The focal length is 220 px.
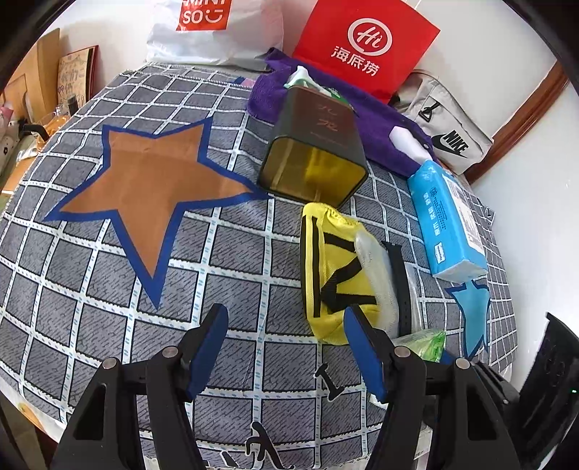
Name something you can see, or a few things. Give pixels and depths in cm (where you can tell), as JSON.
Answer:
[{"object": "white plastic bag", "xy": [206, 32]}, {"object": "purple towel", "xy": [366, 112], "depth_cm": 35.3}, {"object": "yellow pouch", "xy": [332, 267], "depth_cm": 15.6}, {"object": "blue tissue pack", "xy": [448, 220], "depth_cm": 20.7}, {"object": "grey Nike bag", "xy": [444, 127], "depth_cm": 35.9}, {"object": "red bag", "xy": [361, 47]}]

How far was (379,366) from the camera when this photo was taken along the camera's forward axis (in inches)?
2.59

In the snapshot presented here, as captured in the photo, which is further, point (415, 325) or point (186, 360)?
point (415, 325)

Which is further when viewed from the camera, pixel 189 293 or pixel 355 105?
pixel 355 105

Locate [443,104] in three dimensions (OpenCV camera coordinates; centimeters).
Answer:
(35.5, -33.2, 32.3)

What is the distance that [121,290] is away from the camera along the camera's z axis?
113 millimetres

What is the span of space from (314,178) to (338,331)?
0.117m

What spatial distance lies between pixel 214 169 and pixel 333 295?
14.2 centimetres

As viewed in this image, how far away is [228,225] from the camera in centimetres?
16.2

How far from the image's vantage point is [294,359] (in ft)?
0.446

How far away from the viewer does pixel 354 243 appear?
16.2 centimetres

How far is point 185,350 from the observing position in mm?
72

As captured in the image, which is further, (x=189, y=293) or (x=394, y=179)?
(x=394, y=179)

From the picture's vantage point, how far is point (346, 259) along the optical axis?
16.2 centimetres

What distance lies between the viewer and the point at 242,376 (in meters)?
0.121

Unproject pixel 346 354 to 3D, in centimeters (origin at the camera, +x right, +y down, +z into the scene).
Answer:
(4.6, 7.8, 15.1)

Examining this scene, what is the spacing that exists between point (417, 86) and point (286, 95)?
15.54 inches

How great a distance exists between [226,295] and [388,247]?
148 millimetres
